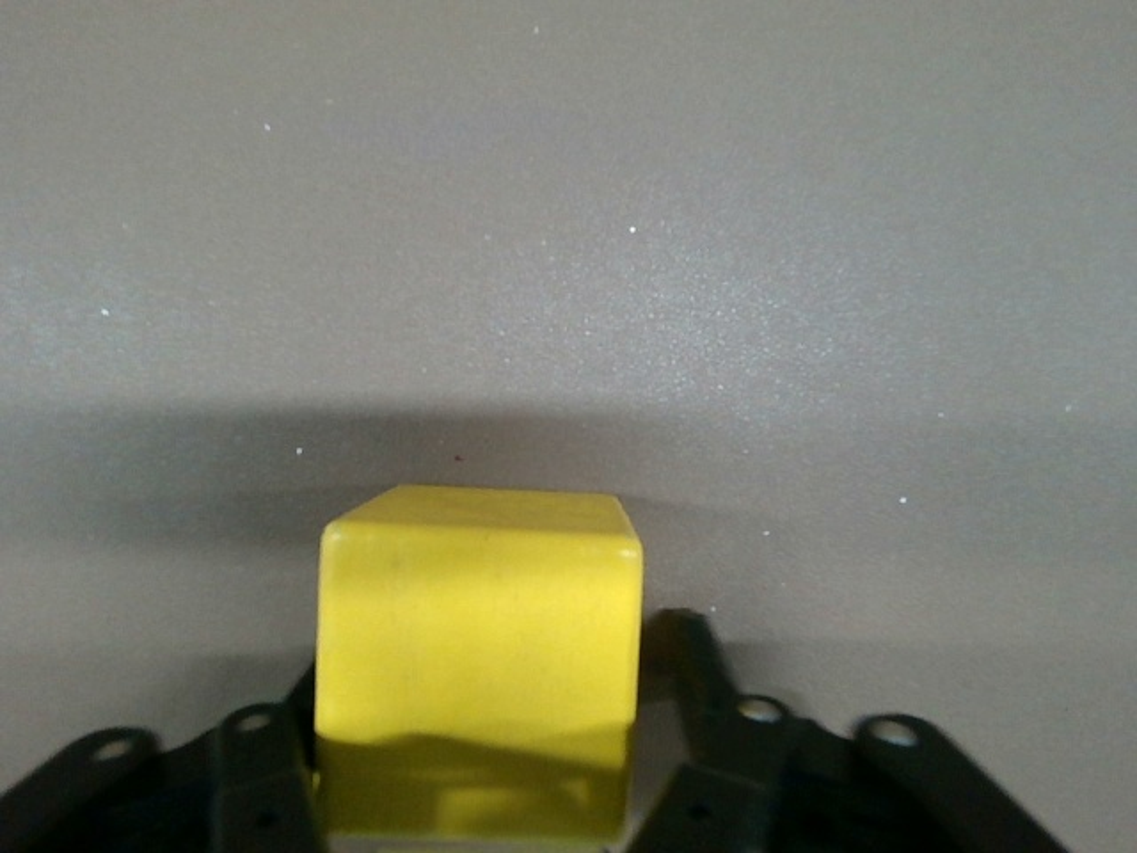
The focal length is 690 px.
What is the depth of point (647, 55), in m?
0.149
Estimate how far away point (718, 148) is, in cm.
14.9
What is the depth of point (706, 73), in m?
0.149
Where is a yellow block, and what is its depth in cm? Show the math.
Position in the image: (480, 644)
Edge pixels: (316, 657), (636, 670)
Size in the image = √((636 - 316)² + (670 - 657)²) = 320 px
Actual size ≈ 4.9 cm
Depth = focal length · actual size / size in the image = 690 · 4.9 / 320 = 10.6 cm
